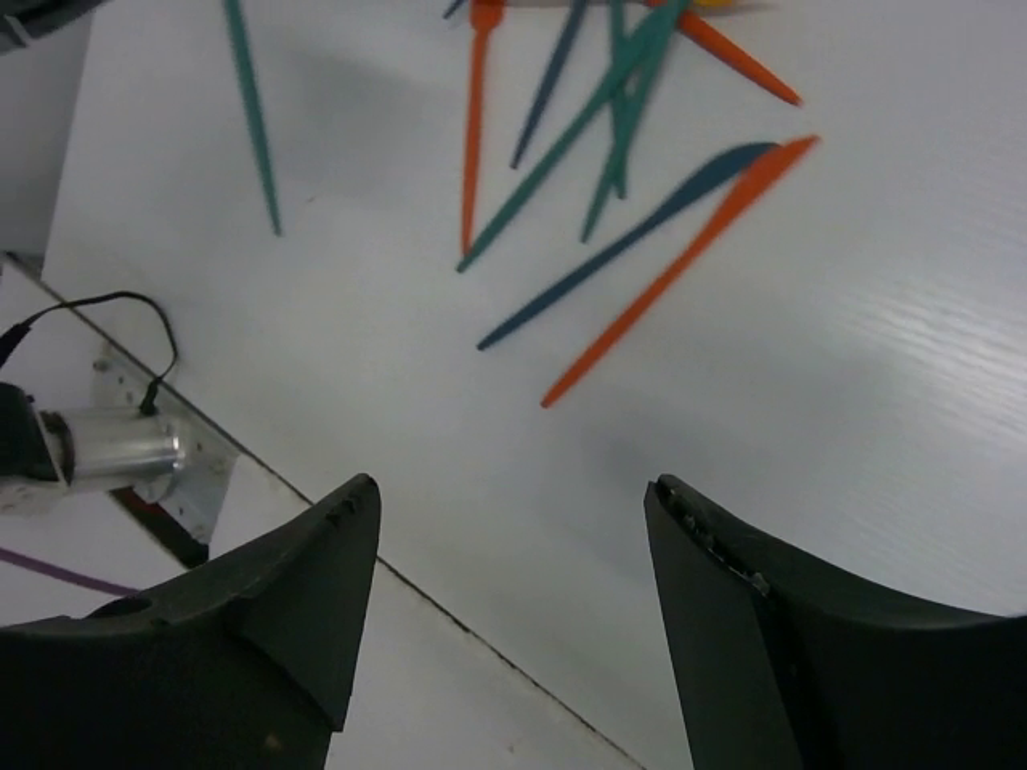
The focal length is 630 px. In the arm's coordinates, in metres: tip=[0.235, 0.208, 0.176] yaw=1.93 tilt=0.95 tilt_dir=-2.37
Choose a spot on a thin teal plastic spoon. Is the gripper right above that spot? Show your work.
Thin teal plastic spoon: pixel (633, 52)
Going straight down, the gripper lands at: (703, 432)
Gap right in the picture ≈ -0.027 m
Gap up in the picture ≈ 0.190 m
Picture right, in the arm's axes = (cos(yaw), sin(yaw)) = (cos(1.93), sin(1.93)) = (-0.352, 0.936)
Picture up, in the arm's axes = (-sin(yaw), cos(yaw)) = (-0.936, -0.352)
Move = gap right × picture right + gap up × picture up = -0.027 × (-0.352, 0.936) + 0.190 × (-0.936, -0.352) = (-0.168, -0.092) m
Target = tip + move = (0.235, 0.208) + (-0.168, -0.092) = (0.067, 0.116) m
Length of the move = √((-0.168)² + (-0.092)²) = 0.192 m
Lined up (within 0.02 m)? 0.192 ≥ 0.02, so no
